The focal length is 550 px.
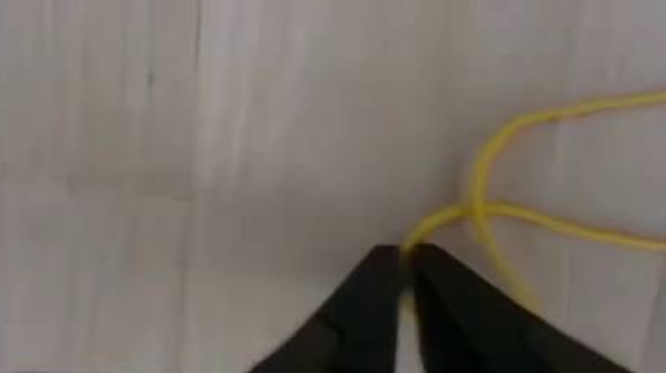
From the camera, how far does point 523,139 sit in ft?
0.32

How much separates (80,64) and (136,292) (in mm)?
44

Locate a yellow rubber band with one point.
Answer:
[655,169]

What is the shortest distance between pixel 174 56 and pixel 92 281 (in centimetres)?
4.6

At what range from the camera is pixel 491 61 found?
0.10m

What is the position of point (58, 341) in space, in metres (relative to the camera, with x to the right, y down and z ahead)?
(-0.054, 0.031, 0.108)

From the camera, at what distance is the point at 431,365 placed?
0.296 ft

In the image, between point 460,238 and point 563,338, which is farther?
point 460,238

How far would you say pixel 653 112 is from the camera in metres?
0.10

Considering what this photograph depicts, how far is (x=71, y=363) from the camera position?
4.28 inches

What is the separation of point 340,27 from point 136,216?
0.169 feet

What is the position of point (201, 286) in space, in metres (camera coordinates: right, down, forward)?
(-0.025, 0.019, 0.105)

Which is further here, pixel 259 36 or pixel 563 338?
pixel 259 36

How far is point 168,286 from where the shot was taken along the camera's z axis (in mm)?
105

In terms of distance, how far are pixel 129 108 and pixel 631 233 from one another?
9.5 cm

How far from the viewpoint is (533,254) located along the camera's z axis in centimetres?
10.1

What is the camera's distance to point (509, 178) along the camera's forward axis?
99mm
